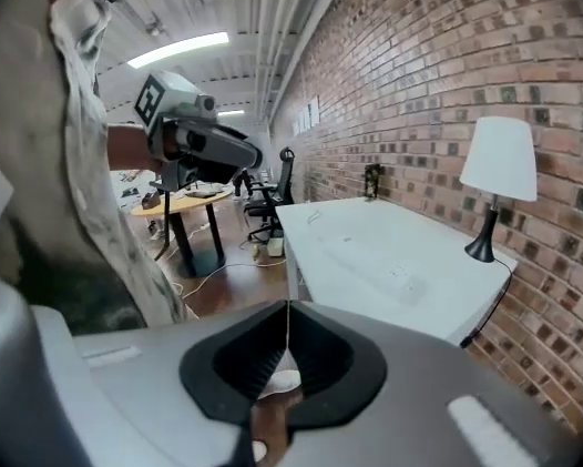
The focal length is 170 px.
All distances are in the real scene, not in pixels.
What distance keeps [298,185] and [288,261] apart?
1.979 meters

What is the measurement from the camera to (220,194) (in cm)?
135.1

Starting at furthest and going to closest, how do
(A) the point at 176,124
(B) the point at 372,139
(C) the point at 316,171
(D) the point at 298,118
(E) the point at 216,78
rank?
(E) the point at 216,78 → (D) the point at 298,118 → (C) the point at 316,171 → (B) the point at 372,139 → (A) the point at 176,124

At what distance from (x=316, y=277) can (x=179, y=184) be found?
0.308 m

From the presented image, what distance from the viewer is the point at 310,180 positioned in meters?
2.067

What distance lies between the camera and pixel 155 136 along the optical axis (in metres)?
0.142

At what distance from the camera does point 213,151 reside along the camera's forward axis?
0.158 metres

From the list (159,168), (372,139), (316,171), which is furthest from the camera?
(316,171)

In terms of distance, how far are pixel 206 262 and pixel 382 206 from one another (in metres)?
1.707

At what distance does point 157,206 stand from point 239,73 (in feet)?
11.243

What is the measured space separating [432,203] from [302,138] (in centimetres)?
203.0

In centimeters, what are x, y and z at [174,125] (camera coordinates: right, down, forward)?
(-13.5, -12.2, 14.6)

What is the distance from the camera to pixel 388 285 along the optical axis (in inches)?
12.23

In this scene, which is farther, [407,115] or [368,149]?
[368,149]

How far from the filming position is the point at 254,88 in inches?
117.07

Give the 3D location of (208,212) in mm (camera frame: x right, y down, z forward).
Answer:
(-829, -204, 1568)

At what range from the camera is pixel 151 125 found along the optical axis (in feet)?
0.443

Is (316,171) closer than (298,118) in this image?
Yes

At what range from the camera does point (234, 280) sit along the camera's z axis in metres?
1.468

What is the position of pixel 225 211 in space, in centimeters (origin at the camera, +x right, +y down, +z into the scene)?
(-139.3, -45.8, 337.3)

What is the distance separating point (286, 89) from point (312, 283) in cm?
347.2

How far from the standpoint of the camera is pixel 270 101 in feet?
12.032

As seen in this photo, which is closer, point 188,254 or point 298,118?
point 188,254
